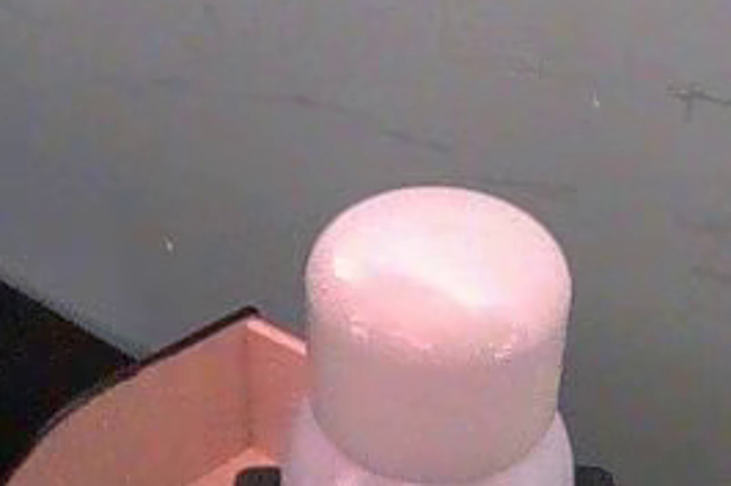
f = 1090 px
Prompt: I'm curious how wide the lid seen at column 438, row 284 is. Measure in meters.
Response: 0.031 meters

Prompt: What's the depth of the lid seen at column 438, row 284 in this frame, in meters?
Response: 0.126 meters

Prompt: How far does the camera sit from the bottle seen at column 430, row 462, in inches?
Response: 5.2 inches

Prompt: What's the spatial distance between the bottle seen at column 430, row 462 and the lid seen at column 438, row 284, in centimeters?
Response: 2.3 centimeters

